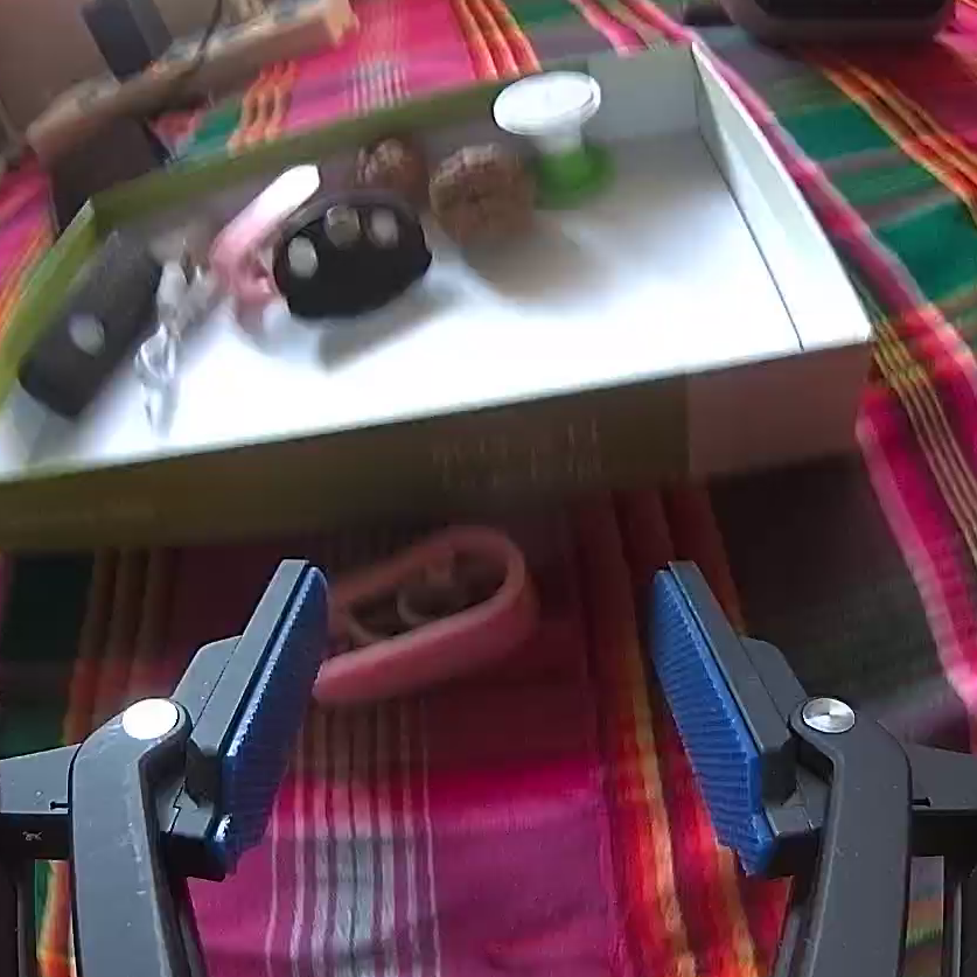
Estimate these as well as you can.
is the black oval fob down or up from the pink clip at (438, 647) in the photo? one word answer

up

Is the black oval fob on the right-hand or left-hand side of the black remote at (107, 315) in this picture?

right

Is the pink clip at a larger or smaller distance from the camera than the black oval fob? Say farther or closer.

closer

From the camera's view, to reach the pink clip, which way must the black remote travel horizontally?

right

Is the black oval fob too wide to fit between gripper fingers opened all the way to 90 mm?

no

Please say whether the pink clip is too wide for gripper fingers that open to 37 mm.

no

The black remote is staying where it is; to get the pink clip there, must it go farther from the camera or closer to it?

farther

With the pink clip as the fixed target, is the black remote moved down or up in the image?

down

